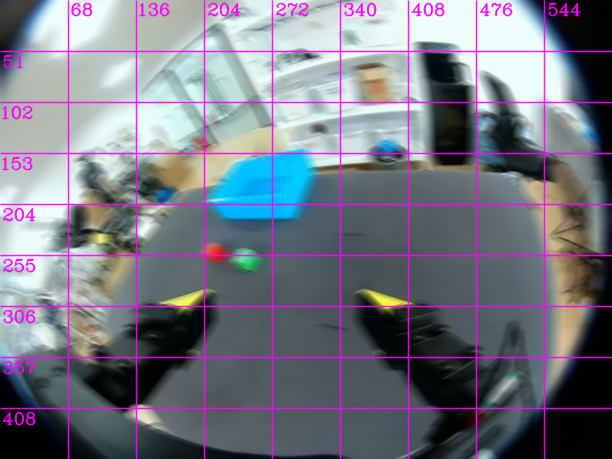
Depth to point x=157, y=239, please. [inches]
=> 24.1
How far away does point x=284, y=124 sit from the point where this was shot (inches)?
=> 56.4
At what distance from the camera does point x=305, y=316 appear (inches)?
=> 10.7
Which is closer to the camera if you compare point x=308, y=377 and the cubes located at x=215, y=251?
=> point x=308, y=377
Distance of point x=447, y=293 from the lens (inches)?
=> 8.1
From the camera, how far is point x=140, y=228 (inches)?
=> 83.0
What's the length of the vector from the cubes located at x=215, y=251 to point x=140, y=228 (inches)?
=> 99.8
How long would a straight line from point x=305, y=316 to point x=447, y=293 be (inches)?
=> 8.1
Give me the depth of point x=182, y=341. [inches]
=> 2.6
